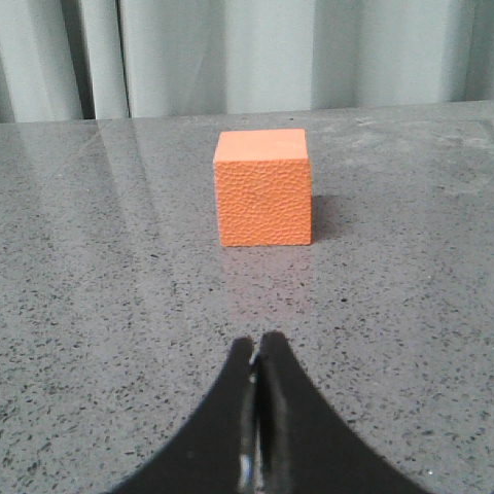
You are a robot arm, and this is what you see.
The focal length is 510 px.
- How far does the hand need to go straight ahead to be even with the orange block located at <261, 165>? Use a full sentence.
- The gripper's remaining advance to be level with the orange block located at <261, 165> is 202 millimetres.
